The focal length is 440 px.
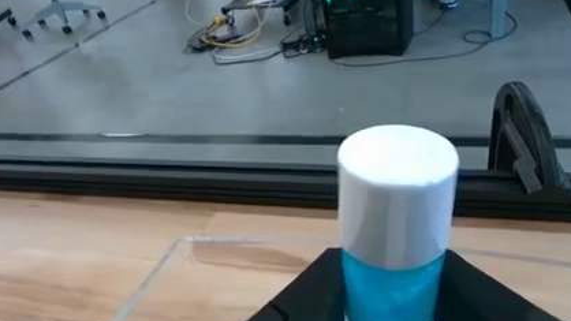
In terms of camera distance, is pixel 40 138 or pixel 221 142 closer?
pixel 221 142

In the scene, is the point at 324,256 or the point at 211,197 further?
the point at 211,197

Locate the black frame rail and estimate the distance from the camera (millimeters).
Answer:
(183, 182), 300 millimeters

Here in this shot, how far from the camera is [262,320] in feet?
0.229

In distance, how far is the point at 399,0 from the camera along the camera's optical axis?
247.7cm

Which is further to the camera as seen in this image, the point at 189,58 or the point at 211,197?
the point at 189,58

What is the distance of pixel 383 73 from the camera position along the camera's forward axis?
2.473 metres

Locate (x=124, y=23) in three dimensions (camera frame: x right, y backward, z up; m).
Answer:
(-1.374, -4.178, 1.181)

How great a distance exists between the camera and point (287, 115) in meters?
2.284

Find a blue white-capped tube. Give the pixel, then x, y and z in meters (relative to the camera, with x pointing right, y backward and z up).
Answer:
[390, 287], at (0.020, -0.083, -0.025)

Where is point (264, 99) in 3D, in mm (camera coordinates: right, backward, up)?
(-104, -2484, 330)

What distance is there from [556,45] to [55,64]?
3413 millimetres

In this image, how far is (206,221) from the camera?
0.919ft

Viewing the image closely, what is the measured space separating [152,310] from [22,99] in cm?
333.4

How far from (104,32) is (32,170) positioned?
162.00 inches

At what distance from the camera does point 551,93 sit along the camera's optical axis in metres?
1.975

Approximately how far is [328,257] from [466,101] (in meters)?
2.156

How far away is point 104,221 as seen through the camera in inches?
11.87

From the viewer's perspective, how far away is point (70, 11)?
186.53 inches
